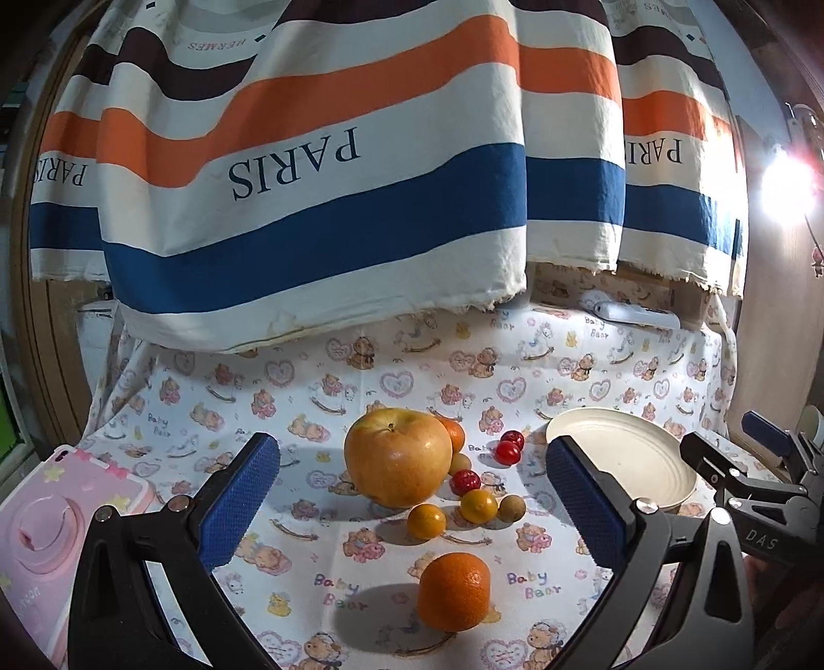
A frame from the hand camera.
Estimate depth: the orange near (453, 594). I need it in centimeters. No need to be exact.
12 cm.
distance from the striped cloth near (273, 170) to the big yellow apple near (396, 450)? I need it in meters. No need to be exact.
Just about 0.25 m.
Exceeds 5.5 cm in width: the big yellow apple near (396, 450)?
yep
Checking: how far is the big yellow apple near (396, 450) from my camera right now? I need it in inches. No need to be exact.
Approximately 8 in.
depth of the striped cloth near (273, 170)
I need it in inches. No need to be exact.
Approximately 9 in.
